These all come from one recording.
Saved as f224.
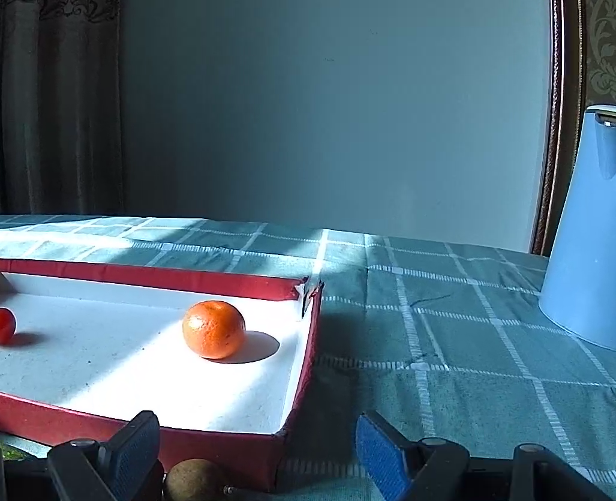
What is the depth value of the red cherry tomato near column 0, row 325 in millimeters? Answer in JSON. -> {"result_mm": 274}
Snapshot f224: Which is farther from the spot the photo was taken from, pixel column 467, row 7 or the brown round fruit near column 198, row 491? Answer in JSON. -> {"result": "pixel column 467, row 7"}
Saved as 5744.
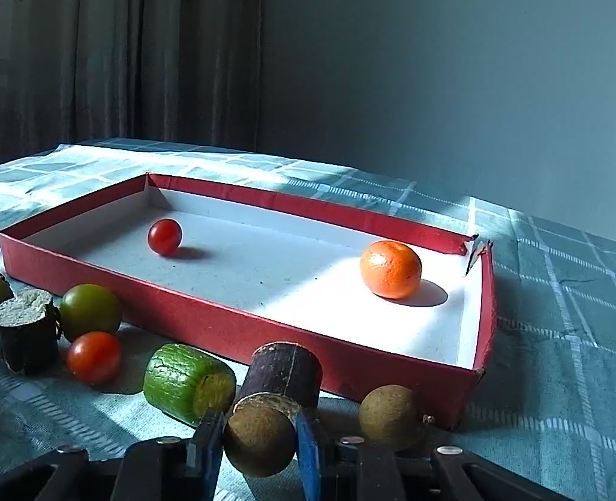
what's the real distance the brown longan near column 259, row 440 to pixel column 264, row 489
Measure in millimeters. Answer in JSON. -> {"result_mm": 48}
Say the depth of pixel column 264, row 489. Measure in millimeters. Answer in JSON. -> {"result_mm": 149}
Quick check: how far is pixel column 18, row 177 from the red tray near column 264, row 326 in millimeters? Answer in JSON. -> {"result_mm": 516}
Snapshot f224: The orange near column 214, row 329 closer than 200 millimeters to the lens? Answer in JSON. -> {"result": false}
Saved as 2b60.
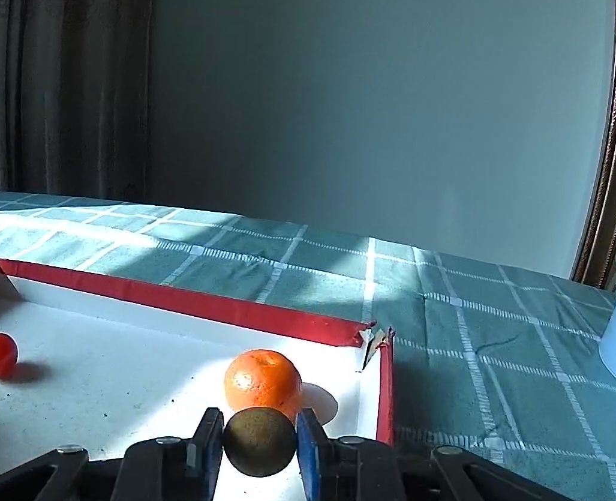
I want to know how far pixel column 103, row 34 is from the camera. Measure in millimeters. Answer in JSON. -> {"result_mm": 1060}
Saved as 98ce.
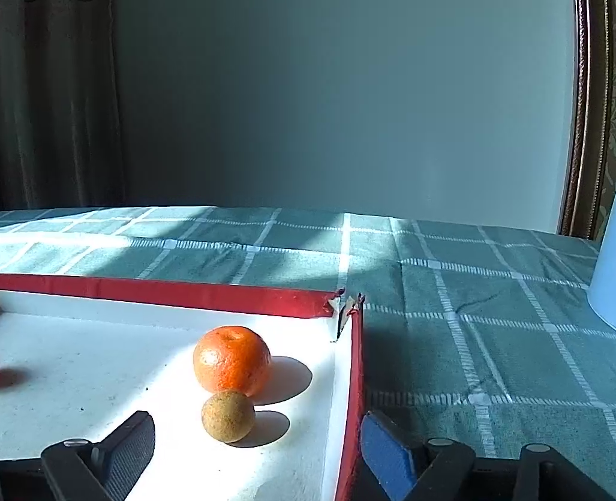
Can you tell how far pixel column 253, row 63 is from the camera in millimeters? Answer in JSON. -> {"result_mm": 1089}
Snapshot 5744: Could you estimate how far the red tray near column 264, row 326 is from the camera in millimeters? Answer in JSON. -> {"result_mm": 206}
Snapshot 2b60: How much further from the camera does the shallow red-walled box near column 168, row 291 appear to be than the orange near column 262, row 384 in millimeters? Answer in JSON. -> {"result_mm": 79}
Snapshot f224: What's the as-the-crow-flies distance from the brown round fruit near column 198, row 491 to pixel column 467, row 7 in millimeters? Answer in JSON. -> {"result_mm": 1134}
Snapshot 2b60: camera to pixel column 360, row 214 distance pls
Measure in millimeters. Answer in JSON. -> {"result_mm": 1131}
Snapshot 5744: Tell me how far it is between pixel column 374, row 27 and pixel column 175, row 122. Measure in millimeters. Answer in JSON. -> {"result_mm": 617}
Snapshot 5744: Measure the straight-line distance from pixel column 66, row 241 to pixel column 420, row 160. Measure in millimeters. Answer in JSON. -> {"result_mm": 1022}
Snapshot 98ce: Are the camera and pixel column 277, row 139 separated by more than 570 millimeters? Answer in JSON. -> {"result": true}
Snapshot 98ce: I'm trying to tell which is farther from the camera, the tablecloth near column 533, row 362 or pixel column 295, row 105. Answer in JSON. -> {"result": "pixel column 295, row 105"}
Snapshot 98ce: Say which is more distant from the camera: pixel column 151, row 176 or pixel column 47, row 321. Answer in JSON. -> {"result": "pixel column 151, row 176"}
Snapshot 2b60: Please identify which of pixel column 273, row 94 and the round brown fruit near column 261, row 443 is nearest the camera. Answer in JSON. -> {"result": "round brown fruit near column 261, row 443"}
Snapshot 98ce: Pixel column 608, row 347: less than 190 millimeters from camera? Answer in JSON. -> {"result": false}
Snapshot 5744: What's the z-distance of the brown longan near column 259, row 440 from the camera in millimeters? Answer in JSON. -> {"result_mm": 117}
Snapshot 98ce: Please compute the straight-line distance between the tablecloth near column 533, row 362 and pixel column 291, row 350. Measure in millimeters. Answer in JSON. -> {"result_mm": 172}
